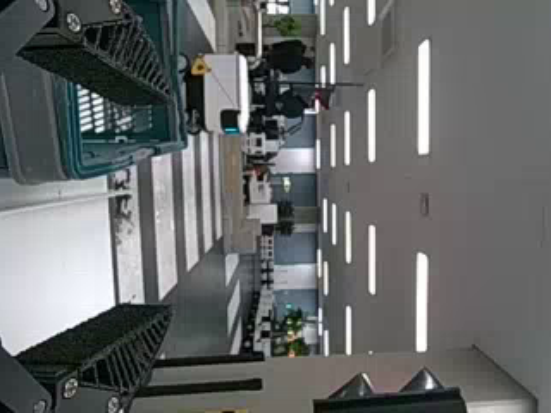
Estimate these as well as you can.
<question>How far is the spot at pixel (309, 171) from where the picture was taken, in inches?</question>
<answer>473 inches.</answer>
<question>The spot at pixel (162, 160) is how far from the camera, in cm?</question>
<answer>338 centimetres.</answer>
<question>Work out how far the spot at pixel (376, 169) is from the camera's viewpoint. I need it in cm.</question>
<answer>633 centimetres.</answer>
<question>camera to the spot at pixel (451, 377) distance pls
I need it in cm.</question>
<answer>263 centimetres.</answer>
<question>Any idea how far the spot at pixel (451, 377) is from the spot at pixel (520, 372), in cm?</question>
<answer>46 centimetres.</answer>
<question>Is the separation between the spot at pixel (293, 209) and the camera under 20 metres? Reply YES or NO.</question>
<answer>YES.</answer>
